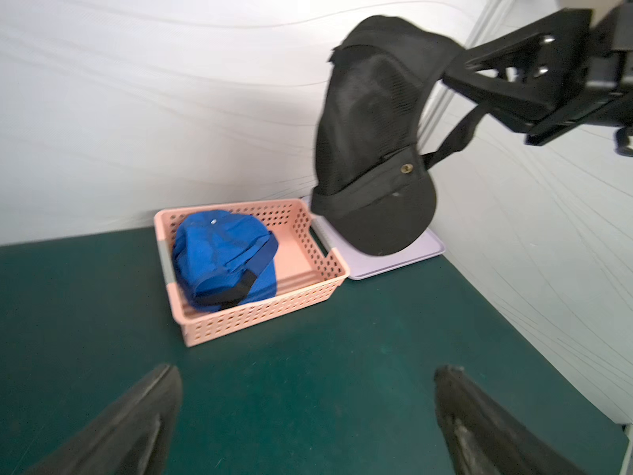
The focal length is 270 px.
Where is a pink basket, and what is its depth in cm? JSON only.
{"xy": [308, 274], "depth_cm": 54.1}
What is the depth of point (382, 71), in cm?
22.7
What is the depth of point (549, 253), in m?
0.60
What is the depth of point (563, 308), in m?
0.59
